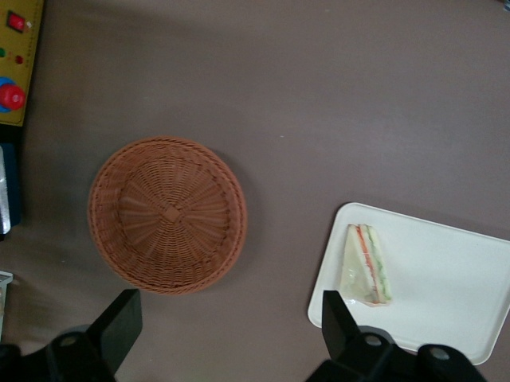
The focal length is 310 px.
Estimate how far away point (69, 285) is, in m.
0.647
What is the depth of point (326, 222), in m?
0.600
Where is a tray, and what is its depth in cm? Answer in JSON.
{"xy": [449, 272], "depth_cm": 60.2}
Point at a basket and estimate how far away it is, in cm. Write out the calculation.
Pixel: (167, 204)
Edges: (88, 215), (246, 215)
Apparent size = 246 - 88 = 158 px
Physical size ≈ 29.5 cm
Depth = focal length * physical size / apparent size = 310 * 29.5 / 158 = 57.9 cm
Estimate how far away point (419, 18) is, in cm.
54.0
